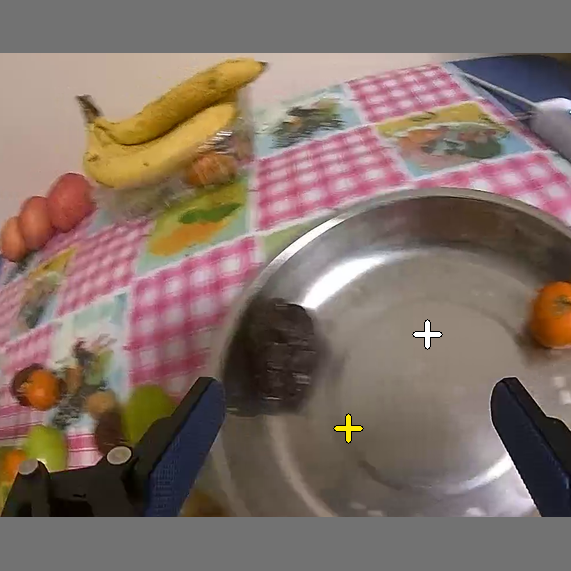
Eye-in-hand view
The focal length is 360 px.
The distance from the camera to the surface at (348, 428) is 175 millimeters.
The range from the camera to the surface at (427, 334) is 187 millimeters.
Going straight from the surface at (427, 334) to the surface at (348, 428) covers 69 millimeters.
